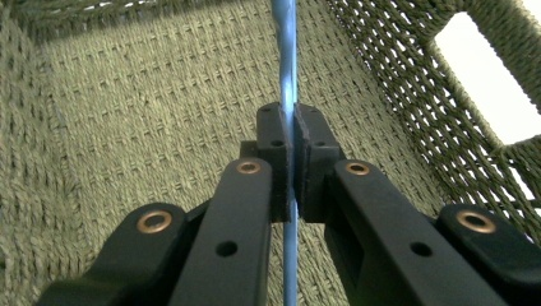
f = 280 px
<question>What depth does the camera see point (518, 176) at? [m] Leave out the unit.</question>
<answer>0.161</answer>
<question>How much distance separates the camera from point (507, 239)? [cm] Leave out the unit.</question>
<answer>5.9</answer>
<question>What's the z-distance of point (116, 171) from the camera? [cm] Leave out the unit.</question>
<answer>19.8</answer>
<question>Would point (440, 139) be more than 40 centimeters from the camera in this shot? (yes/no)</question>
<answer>no</answer>
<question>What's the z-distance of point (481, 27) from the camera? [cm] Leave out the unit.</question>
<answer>14.8</answer>
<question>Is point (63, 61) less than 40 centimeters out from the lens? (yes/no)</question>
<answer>yes</answer>
